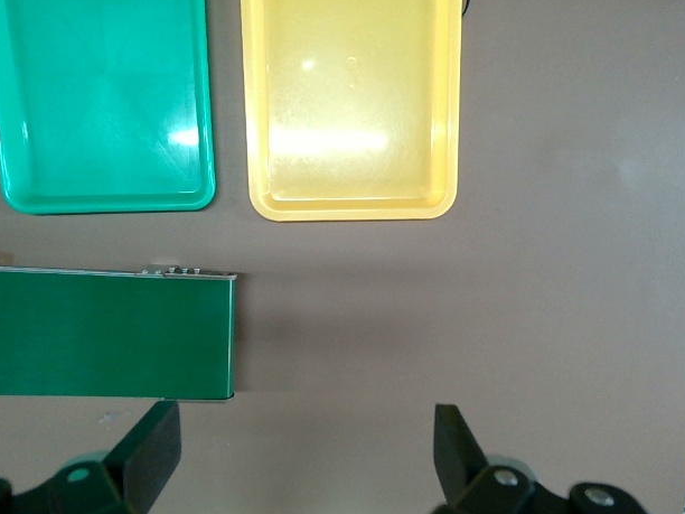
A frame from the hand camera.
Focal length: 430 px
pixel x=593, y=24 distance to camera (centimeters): 56.4
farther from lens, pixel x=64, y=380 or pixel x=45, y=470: pixel x=45, y=470
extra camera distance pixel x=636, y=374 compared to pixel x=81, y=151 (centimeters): 11.6
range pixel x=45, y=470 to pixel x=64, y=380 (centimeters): 19.1
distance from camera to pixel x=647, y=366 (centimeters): 65.0
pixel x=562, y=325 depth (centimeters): 62.7
